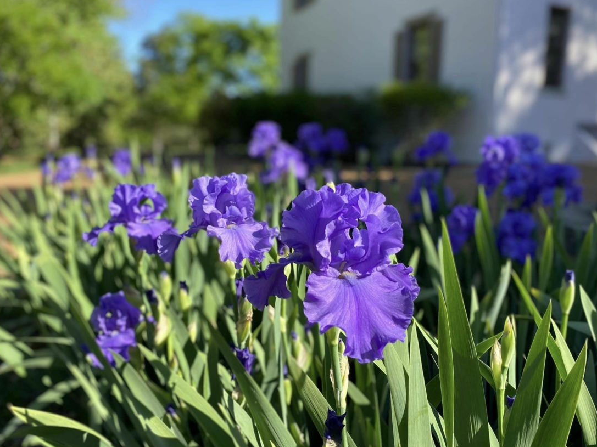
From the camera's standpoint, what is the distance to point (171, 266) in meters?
1.80

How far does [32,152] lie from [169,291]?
21.1 meters

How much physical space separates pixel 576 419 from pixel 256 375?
2.37 ft

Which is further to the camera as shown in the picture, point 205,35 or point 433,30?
point 205,35

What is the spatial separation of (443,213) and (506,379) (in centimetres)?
138

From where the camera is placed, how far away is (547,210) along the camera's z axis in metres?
3.22

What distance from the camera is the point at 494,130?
7.99 m

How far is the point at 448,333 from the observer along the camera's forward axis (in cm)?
85

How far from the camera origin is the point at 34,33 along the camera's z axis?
10.9m

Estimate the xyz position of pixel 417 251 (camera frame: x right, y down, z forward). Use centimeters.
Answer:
(36, 8, 158)

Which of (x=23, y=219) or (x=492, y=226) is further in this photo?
(x=23, y=219)

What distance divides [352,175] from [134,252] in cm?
547

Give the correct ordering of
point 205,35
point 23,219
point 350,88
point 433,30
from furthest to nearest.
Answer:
point 205,35 > point 350,88 > point 433,30 > point 23,219

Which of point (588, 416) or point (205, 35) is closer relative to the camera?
point (588, 416)

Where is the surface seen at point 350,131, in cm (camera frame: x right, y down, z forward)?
(91, -164, 927)

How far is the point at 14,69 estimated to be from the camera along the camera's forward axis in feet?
36.5

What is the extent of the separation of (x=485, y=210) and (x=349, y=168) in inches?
280

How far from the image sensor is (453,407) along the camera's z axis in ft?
2.90

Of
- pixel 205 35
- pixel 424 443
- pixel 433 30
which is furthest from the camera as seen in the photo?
pixel 205 35

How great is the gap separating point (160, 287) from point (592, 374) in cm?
103

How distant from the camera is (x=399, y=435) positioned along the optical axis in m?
0.90

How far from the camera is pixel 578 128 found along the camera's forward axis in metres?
8.56

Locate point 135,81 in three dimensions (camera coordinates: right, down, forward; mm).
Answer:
(-9356, -8155, 29880)
